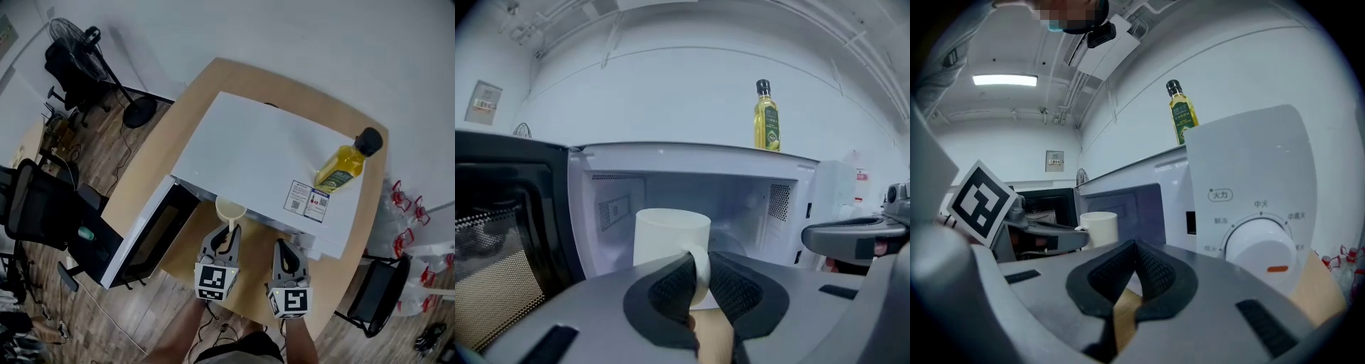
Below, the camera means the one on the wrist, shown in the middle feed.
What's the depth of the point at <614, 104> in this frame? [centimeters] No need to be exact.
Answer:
Around 69 centimeters.
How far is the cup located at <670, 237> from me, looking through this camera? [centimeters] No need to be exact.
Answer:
About 10 centimeters.
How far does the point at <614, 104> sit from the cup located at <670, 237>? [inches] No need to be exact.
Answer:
It's about 35 inches.
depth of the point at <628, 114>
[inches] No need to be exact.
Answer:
That's 27 inches.
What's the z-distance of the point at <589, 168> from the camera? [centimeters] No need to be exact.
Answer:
14 centimeters from the camera.
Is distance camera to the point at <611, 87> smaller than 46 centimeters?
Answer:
no
